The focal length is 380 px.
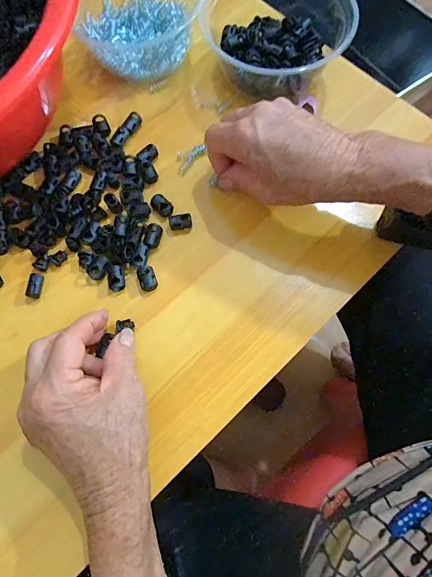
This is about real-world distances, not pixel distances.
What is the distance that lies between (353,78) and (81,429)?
1.328ft

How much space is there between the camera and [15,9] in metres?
0.339

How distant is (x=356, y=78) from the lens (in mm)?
391

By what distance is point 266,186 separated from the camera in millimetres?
289

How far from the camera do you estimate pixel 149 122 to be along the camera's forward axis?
1.196ft

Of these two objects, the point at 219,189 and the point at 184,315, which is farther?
the point at 219,189

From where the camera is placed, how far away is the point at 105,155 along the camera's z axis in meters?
0.354

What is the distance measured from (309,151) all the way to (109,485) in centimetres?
25.0

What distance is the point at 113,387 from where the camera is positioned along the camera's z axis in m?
0.254

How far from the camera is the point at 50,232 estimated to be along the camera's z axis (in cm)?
33.1

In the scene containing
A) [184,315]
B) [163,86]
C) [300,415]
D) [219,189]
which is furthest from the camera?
[300,415]

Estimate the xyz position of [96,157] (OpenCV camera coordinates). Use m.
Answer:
(-0.110, -0.121, 0.354)

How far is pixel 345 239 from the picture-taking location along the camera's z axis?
0.329 meters

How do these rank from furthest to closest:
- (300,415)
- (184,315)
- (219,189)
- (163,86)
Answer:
(300,415)
(163,86)
(219,189)
(184,315)

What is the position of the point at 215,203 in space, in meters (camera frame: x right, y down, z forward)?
(-0.001, -0.076, 0.345)

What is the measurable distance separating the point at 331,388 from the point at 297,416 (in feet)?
0.298

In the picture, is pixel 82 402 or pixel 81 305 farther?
pixel 81 305

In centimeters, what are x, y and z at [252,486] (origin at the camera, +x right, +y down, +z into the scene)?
(6.6, 36.0, 69.8)

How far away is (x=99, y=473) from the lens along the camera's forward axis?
232mm

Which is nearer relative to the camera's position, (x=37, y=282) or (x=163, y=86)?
(x=37, y=282)

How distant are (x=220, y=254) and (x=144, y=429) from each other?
153 mm

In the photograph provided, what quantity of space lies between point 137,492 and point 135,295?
0.147 m

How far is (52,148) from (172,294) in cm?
18.3
